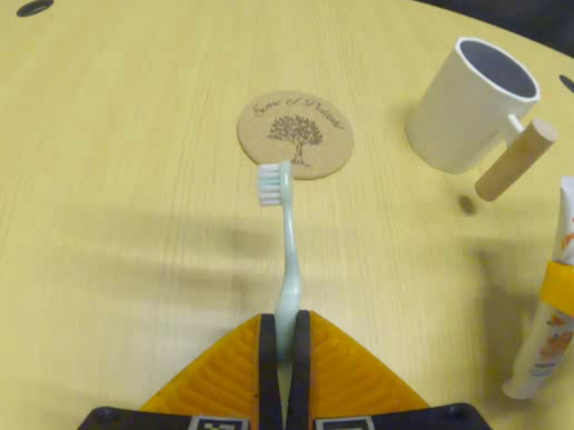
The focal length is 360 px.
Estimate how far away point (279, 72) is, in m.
0.34
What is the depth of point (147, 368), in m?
0.17
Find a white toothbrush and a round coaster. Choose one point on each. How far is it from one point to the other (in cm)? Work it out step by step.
White toothbrush: at (271, 185), depth ≈ 16.4 cm
Round coaster: at (292, 129), depth ≈ 29.7 cm
Gap in the image plane ≈ 5.1 cm
Depth gap = 29.7 - 16.4 = 13.3 cm
Straight-line distance = √(gap in the image plane² + depth gap²) = √(5.1² + 13.3²) = 14.2 cm
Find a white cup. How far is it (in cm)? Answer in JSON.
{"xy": [480, 98], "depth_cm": 22.8}
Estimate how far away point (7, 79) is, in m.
0.28
